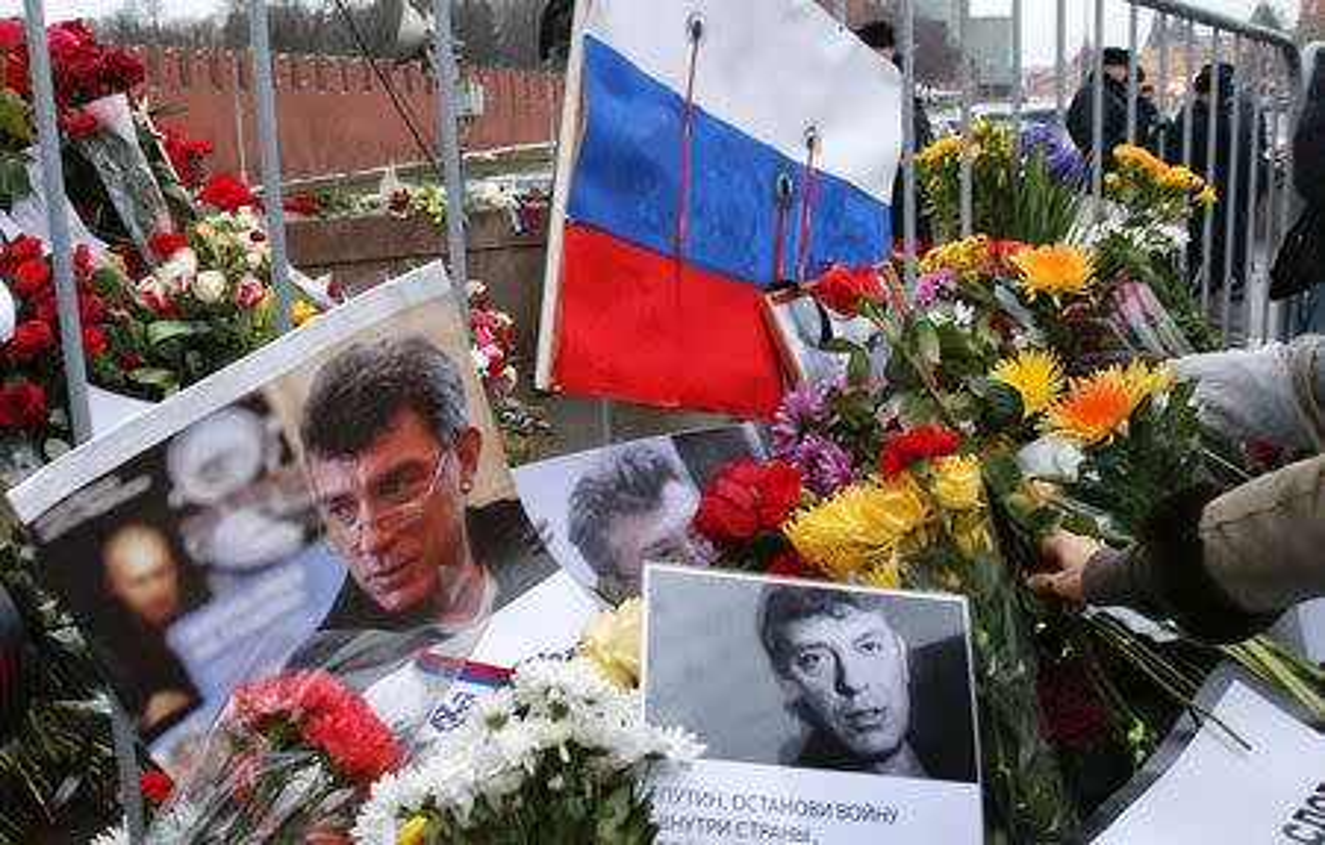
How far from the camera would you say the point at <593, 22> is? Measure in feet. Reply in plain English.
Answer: It's roughly 6.1 feet from the lens.
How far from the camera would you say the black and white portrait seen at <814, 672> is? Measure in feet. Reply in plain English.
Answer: It's roughly 5.2 feet from the lens.
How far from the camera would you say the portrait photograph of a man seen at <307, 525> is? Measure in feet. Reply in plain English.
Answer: It's roughly 5.1 feet from the lens.
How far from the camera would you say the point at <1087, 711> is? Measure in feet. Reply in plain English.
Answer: It's roughly 5.8 feet from the lens.
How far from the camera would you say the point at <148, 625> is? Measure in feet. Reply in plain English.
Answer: It's roughly 4.8 feet from the lens.
